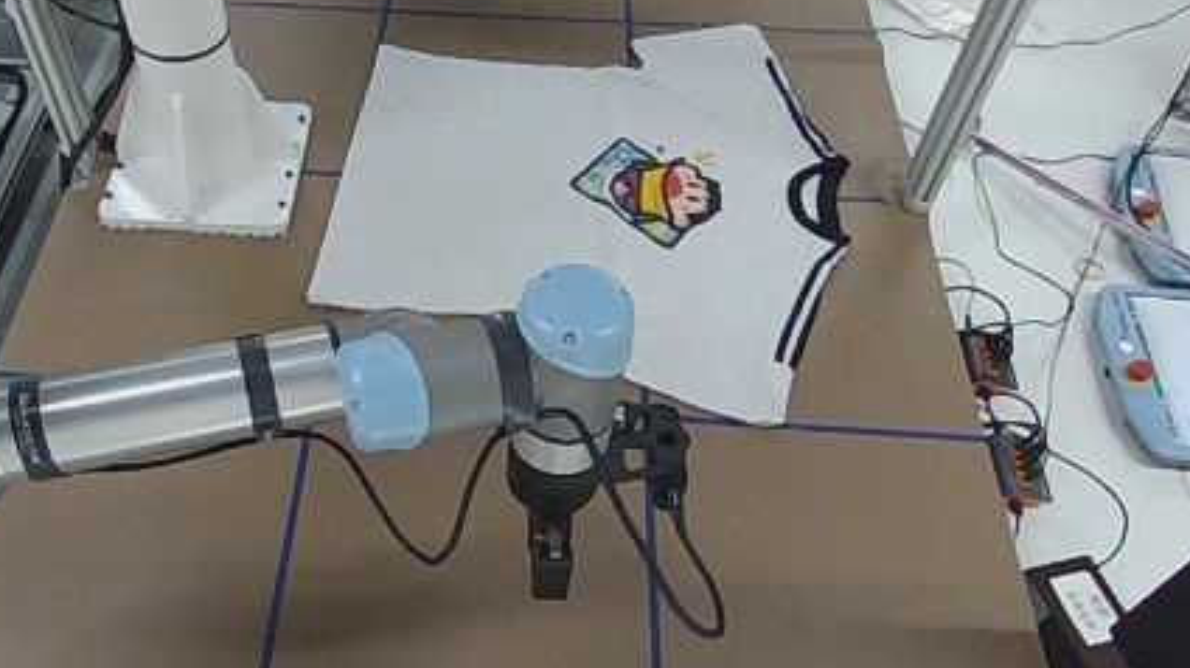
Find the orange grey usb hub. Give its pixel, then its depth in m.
(989, 357), 1.379 m
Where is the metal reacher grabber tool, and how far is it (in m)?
(1101, 209), 1.562 m
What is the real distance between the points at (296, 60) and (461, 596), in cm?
96.3
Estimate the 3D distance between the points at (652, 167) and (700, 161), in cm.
6.9
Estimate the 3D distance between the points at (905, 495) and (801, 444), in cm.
12.6
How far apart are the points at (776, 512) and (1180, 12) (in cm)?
146.2
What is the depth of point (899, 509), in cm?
116.4
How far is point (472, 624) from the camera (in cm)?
108.5
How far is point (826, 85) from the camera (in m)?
1.613
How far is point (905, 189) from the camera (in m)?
1.427
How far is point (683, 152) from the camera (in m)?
1.504
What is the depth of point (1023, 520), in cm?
126.4
